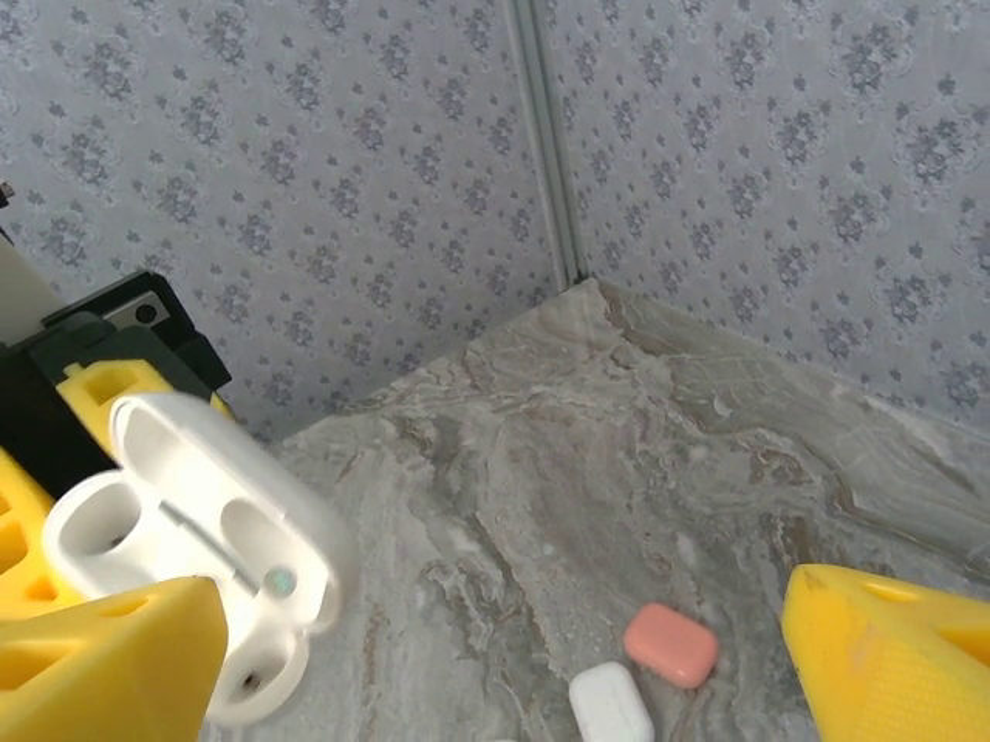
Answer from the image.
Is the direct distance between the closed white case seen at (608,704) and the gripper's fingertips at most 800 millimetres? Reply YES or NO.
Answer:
YES
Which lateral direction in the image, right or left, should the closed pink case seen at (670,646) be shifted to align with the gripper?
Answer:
left
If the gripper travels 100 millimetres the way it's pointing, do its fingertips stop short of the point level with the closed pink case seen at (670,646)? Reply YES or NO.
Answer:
YES
